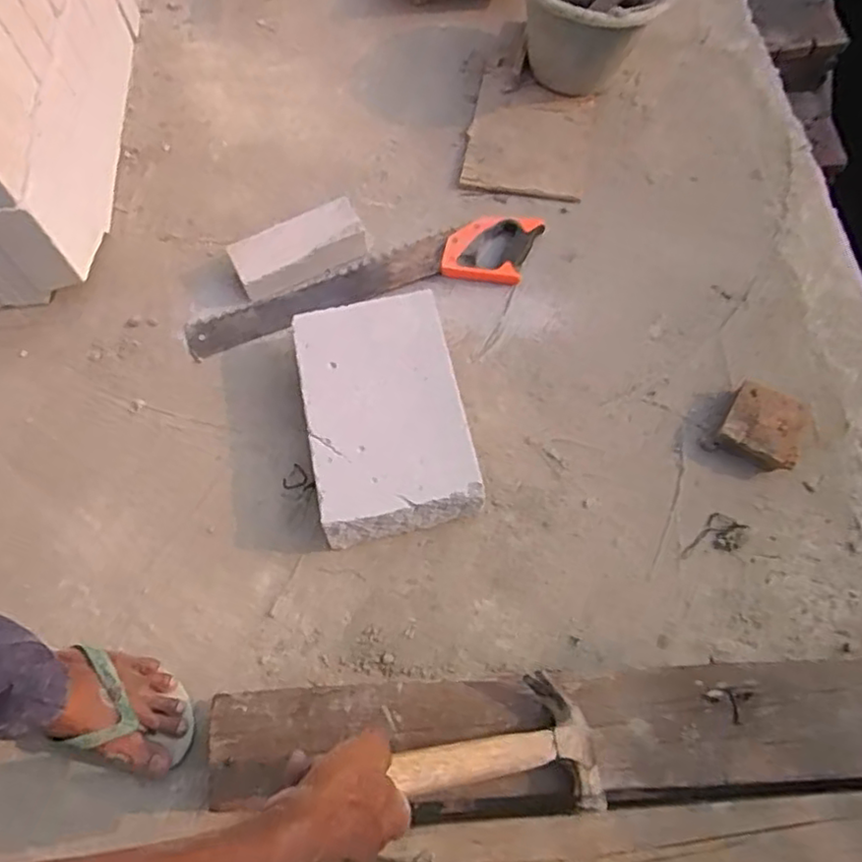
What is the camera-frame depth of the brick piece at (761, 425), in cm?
88.6
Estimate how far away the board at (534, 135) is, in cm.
114.9
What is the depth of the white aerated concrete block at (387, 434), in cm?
89.7
